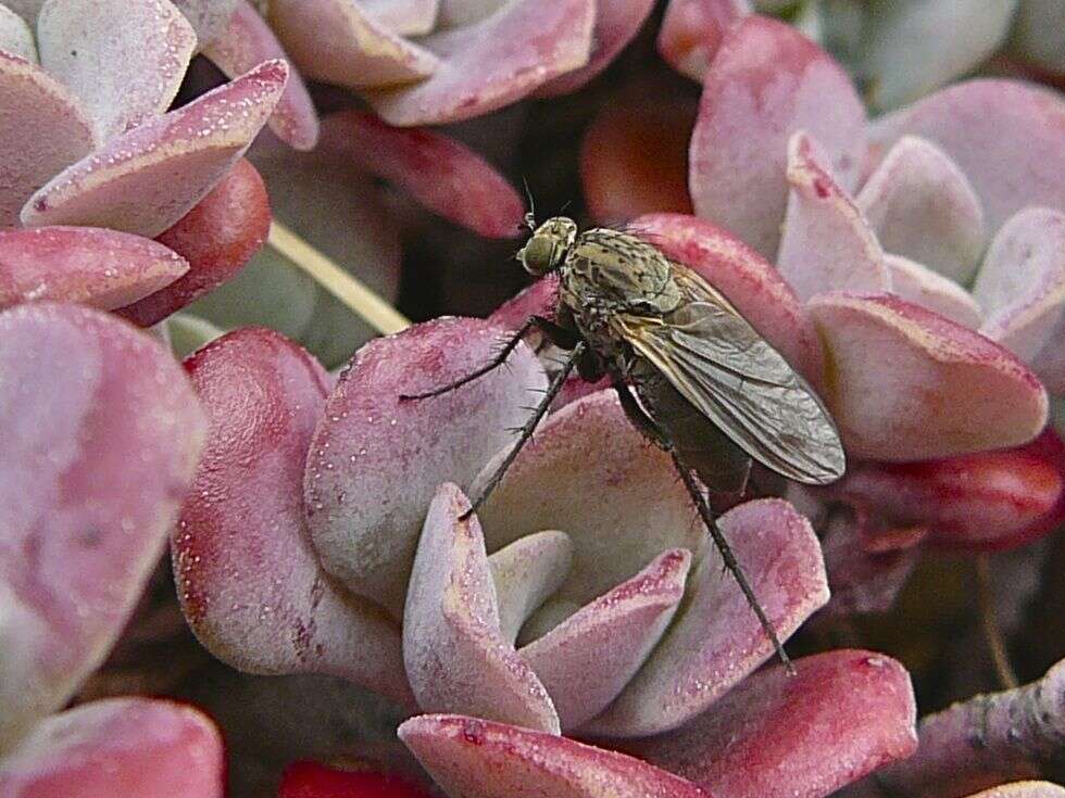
From the pink succulent leaf near x=268, y=529 to the fly near x=671, y=369 it is 0.014 metres.
The plant stem near x=337, y=281 lies at roughly 0.067 metres from the camera.
